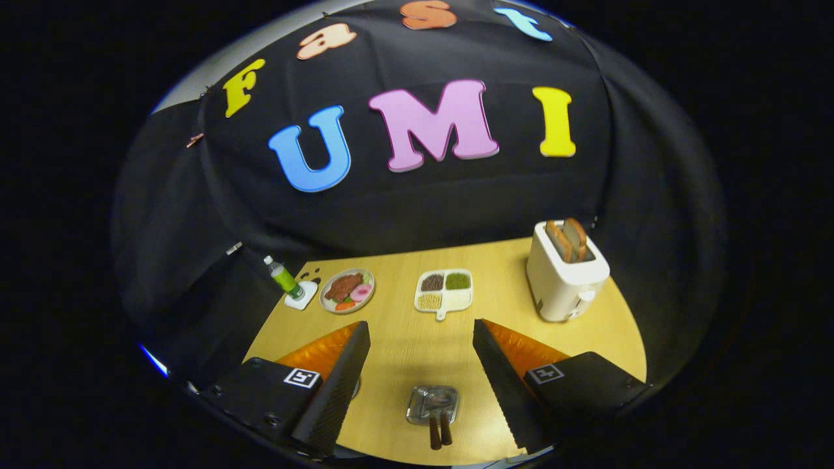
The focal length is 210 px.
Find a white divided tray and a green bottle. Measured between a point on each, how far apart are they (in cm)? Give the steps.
White divided tray: at (456, 298), depth ~ 54.9 cm
Green bottle: at (282, 277), depth ~ 62.4 cm
Difference across the image ~ 58.1 cm
Depth difference = 62.4 - 54.9 = 7.5 cm
Total distance = sqrt(difference across the image**2 + depth difference**2) = sqrt(58.1**2 + 7.5**2) = 58.6 cm
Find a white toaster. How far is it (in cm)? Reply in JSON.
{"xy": [565, 284], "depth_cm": 29.7}
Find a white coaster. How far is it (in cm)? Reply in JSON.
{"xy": [308, 285], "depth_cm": 75.5}
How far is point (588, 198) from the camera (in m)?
0.618
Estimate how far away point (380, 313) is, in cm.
56.9
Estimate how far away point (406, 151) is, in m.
0.597
